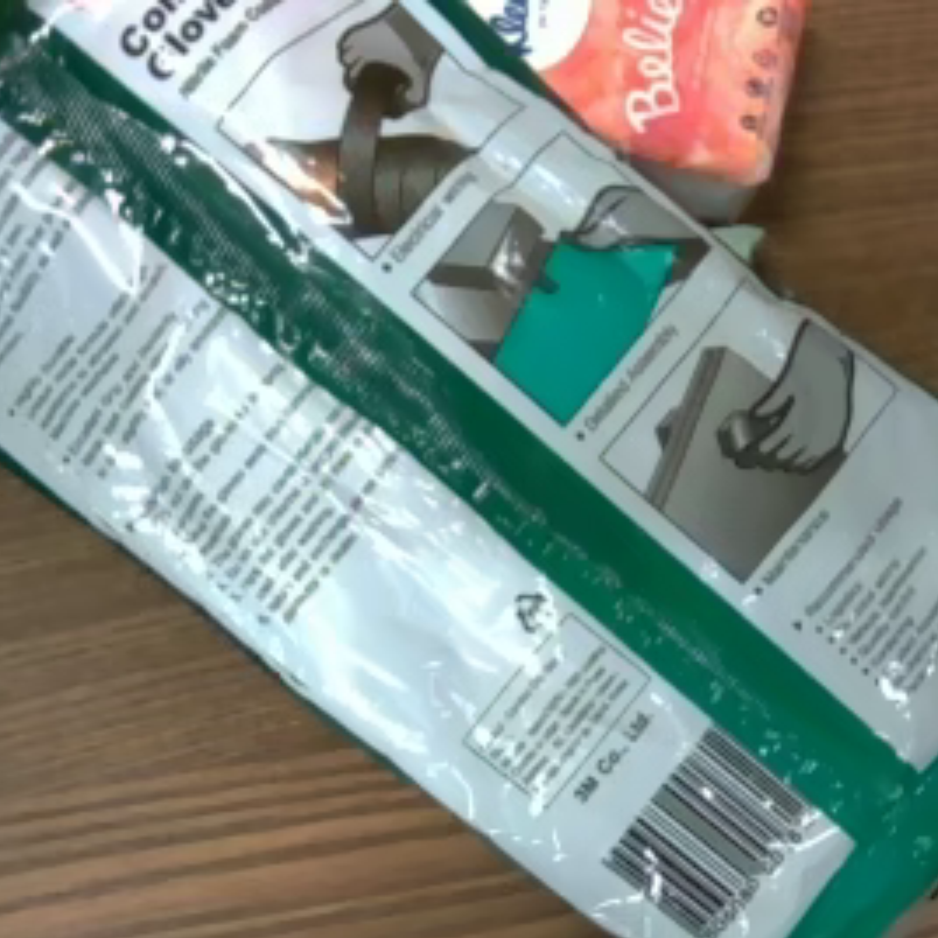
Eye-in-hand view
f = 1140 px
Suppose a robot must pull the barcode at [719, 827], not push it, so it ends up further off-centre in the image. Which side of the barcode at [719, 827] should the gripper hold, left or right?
right
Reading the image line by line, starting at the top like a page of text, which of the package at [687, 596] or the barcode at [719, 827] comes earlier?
the package
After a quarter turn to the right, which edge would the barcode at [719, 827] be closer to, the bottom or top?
bottom
